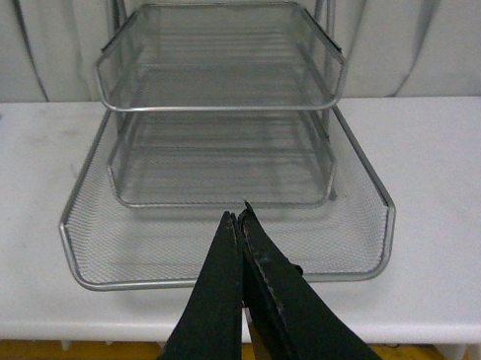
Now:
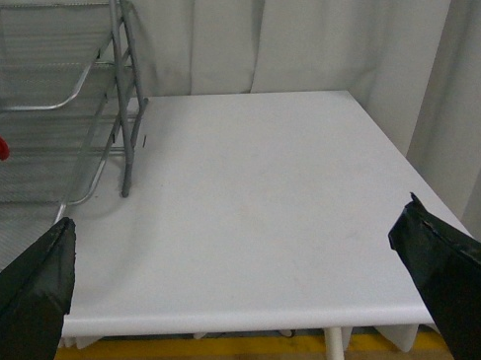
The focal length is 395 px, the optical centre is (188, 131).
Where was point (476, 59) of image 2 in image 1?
out of view
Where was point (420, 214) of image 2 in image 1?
on the gripper
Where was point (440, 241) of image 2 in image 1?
on the gripper
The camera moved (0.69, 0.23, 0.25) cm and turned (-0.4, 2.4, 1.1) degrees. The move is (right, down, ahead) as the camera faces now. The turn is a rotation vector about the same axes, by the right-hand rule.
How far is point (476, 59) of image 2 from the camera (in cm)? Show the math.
Same point in image 1: out of view, so can't triangulate
Estimated depth ≈ 64.0 cm
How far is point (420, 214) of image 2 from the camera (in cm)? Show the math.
Same point in image 1: it moves with the camera, so can't triangulate
Estimated depth ≈ 9.1 cm
